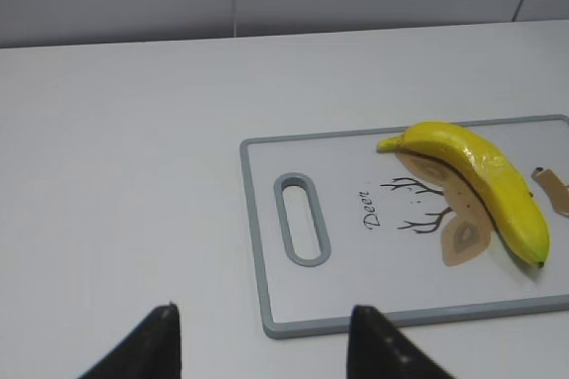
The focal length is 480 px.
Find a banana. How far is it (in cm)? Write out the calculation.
Position in the image: (475, 157)
Opposite edges: (409, 128), (549, 233)
Size in pixels = √((549 - 409)² + (233 - 128)²) = 175 px
Real size ≈ 16.0 cm
Depth = focal length · real size / size in pixels = 480 · 16.0 / 175 = 43.9 cm
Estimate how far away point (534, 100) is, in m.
0.551
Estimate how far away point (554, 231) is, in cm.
42.9
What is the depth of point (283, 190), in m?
0.469
